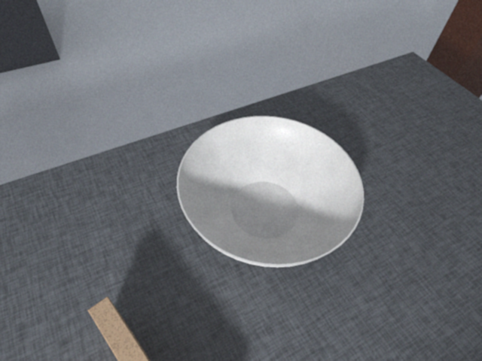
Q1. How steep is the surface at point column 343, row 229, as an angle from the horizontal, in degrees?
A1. 55

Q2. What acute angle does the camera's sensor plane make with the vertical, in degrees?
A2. 52

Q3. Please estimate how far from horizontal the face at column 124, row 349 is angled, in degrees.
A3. 0

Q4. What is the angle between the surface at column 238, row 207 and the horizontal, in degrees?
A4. 0

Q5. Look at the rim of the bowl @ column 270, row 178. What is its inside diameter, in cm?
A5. 22.5

